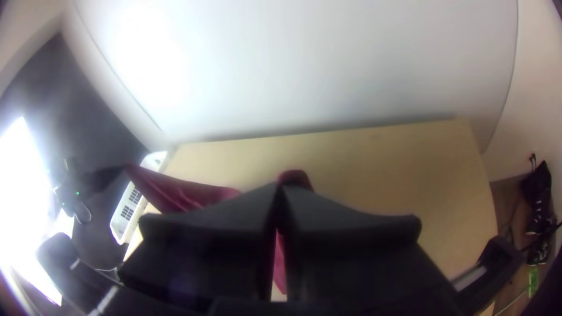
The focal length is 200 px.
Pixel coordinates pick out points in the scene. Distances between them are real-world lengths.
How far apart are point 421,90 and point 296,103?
44.9cm

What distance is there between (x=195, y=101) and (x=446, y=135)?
0.982m

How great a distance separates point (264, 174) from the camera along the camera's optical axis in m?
0.603

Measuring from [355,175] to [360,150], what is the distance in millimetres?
80

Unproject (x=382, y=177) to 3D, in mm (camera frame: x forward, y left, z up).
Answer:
(442, -248, -105)

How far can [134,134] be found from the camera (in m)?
1.483

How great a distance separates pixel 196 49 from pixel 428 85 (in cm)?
81.1

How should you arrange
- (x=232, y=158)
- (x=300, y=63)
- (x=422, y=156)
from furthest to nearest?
(x=232, y=158), (x=300, y=63), (x=422, y=156)

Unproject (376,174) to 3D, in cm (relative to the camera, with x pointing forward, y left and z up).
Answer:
(45.4, -23.7, -10.0)

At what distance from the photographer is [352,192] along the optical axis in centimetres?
45.0

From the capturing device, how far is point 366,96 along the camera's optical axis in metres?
0.619

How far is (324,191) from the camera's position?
0.485 m

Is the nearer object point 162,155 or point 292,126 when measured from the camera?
point 292,126

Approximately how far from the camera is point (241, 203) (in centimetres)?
6.4

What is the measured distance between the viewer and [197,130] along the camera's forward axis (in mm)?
1052

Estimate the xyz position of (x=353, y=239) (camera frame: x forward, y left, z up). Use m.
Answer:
(0.037, -0.015, -0.022)

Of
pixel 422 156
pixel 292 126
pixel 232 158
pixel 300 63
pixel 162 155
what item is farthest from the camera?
pixel 162 155

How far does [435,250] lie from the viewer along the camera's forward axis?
10.47 inches

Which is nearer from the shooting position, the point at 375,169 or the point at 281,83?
the point at 375,169

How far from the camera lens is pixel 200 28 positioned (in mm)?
574

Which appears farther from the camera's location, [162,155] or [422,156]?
[162,155]

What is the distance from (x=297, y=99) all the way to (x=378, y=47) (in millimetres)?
338

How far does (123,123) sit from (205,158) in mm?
1303
